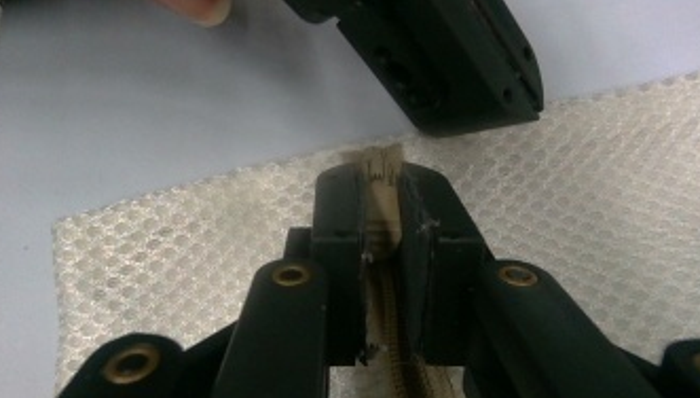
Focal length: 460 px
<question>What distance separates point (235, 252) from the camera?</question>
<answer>Approx. 11.3cm.</answer>
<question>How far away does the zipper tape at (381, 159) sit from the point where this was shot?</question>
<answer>Approx. 10.2cm.</answer>
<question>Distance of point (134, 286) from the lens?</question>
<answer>Approx. 11.1cm.</answer>
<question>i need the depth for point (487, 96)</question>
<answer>Approx. 9.0cm.</answer>
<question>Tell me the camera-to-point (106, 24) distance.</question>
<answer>Approx. 14.7cm.</answer>
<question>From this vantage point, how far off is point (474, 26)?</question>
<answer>Approx. 8.5cm.</answer>
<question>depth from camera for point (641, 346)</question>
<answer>Approx. 10.5cm.</answer>
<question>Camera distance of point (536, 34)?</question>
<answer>Approx. 14.0cm.</answer>
